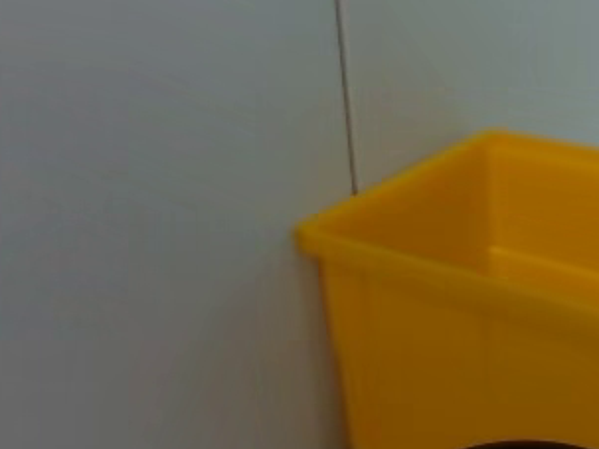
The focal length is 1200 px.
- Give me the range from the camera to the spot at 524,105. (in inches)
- About 24.6 inches.
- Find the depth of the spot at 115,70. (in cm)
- About 41.3 centimeters.
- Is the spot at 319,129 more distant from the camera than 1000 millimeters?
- No.
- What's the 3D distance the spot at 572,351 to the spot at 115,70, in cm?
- About 18.4 centimeters.
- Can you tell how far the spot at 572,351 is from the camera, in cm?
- About 41.5 centimeters.
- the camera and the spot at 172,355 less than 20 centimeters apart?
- No.
